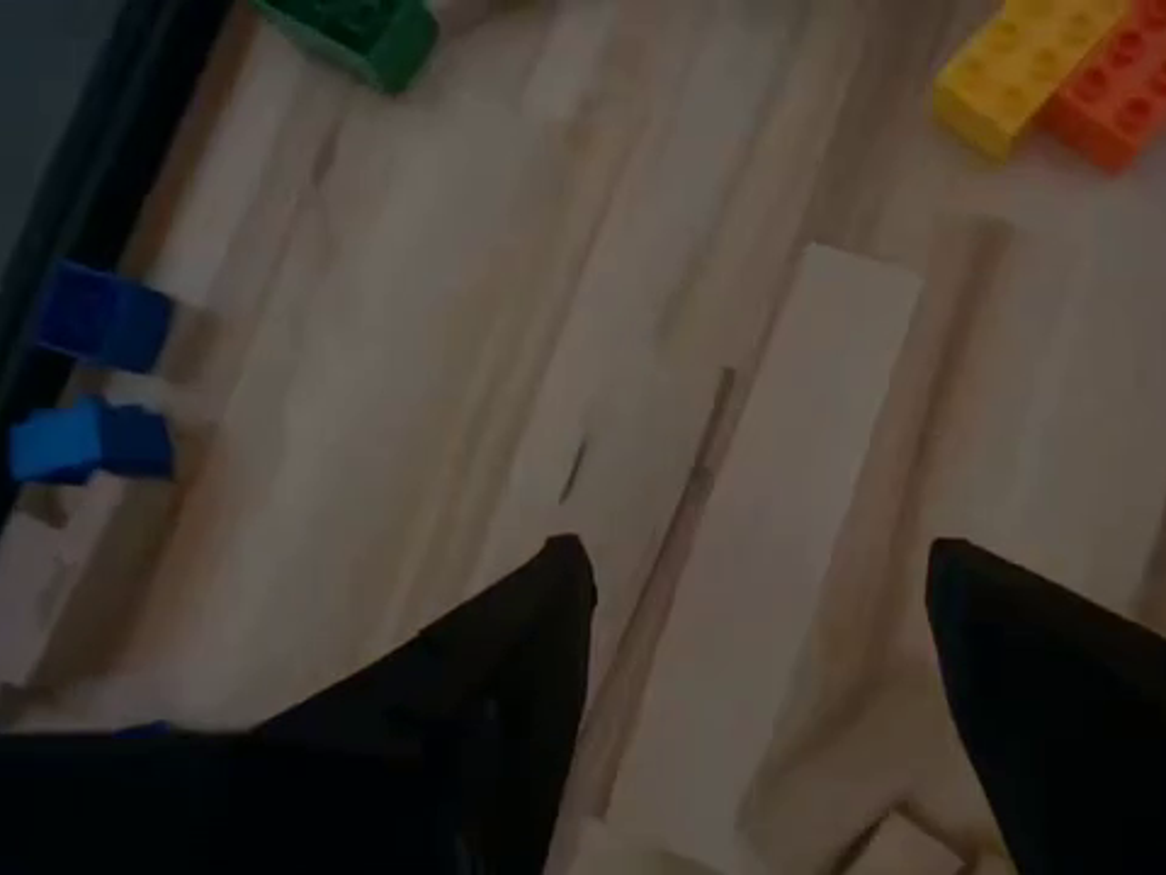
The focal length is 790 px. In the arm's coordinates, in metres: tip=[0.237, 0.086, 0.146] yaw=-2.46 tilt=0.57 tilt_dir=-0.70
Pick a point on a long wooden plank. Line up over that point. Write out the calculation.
Long wooden plank: pixel (773, 521)
Spot straight below the gripper: (791, 598)
Offset right in the image ≈ -0.005 m
Offset up in the image ≈ 0.025 m
Image right, in the arm's axes = (cos(yaw), sin(yaw)) = (cos(-2.46), sin(-2.46)) = (-0.777, -0.630)
Image up, in the arm's axes = (-sin(yaw), cos(yaw)) = (0.630, -0.777)
Move = offset right * image right + offset up * image up = -0.005 * (-0.777, -0.630) + 0.025 * (0.630, -0.777) = (0.020, -0.016) m
Goal = tip + move = (0.237, 0.086) + (0.020, -0.016) = (0.257, 0.070) m
Distance to move = sqrt(0.020^2 + (-0.016)^2) = 0.026 m
Lined up to begin with (within 0.02 m)? 0.026 >= 0.02, so no
